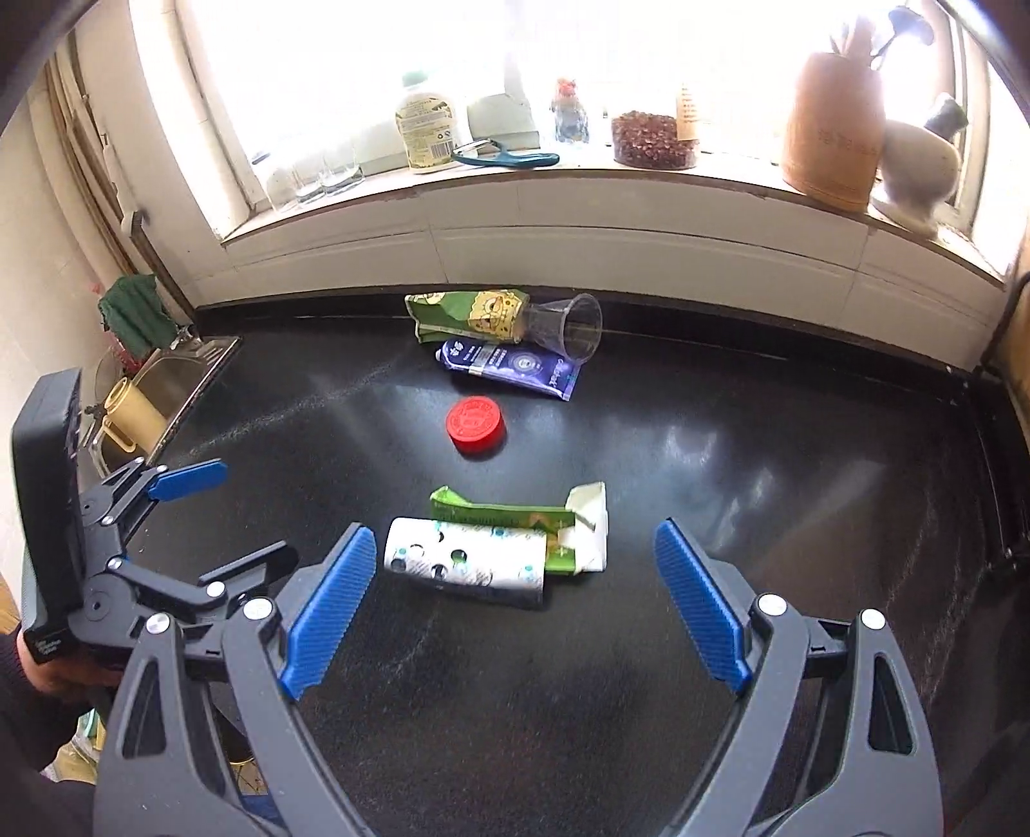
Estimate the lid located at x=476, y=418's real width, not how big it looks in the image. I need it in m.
0.050 m
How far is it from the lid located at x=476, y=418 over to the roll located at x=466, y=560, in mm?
135 mm
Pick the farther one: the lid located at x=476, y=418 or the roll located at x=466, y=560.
the lid
